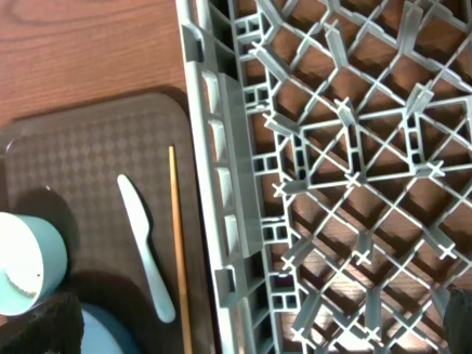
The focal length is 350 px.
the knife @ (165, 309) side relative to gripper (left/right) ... Left.
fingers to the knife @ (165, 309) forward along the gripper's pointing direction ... 22.6 cm.
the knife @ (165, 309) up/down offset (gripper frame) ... Down 20.5 cm.
